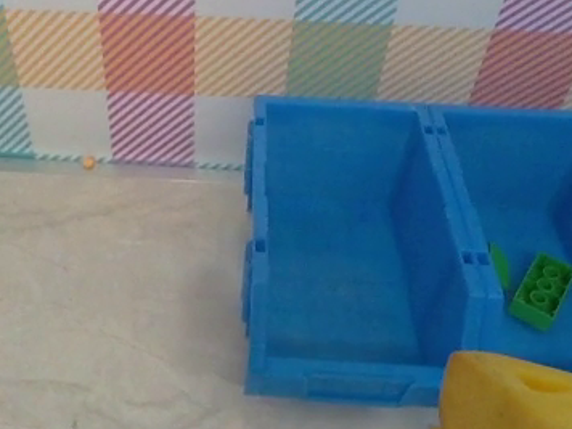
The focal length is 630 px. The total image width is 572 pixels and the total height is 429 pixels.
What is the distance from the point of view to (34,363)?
48.6 centimetres

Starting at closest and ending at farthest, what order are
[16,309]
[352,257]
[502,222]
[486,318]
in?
1. [486,318]
2. [16,309]
3. [352,257]
4. [502,222]

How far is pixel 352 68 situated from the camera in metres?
0.594

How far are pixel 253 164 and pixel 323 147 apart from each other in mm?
92

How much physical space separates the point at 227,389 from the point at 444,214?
20.9 centimetres

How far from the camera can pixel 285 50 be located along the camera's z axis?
577 mm

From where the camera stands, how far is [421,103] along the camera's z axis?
567mm

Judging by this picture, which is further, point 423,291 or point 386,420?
point 423,291

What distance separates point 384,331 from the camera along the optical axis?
54.0 centimetres

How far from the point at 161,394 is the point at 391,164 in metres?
0.282

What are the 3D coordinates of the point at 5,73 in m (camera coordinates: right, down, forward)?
(-0.275, -0.138, 0.579)

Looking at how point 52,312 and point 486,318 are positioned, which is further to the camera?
point 52,312

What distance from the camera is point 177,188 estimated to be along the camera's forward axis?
631mm

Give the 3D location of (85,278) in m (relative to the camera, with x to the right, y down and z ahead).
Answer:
(-0.176, 0.057, 0.544)

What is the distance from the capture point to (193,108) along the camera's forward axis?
62.2 cm

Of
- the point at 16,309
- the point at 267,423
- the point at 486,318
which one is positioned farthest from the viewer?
the point at 16,309

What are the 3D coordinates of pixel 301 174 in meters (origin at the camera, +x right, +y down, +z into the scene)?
(0.013, -0.038, 0.595)

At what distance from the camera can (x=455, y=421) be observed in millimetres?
98

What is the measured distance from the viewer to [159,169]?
655 mm

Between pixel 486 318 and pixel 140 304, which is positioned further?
pixel 140 304

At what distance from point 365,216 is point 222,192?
14.0cm

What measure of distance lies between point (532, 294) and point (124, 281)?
13.34 inches

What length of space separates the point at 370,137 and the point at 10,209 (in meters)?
0.347
